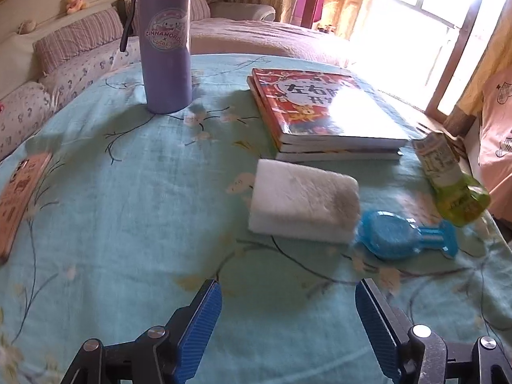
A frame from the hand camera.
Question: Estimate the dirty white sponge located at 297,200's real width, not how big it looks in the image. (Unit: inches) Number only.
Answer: 2.0

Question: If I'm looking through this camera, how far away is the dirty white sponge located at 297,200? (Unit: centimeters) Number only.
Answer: 16.1

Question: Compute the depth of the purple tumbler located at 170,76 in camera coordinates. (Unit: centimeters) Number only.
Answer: 23.0

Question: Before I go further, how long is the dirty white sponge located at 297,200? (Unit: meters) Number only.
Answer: 0.073

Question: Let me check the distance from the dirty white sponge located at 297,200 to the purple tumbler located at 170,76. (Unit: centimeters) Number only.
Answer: 22.2

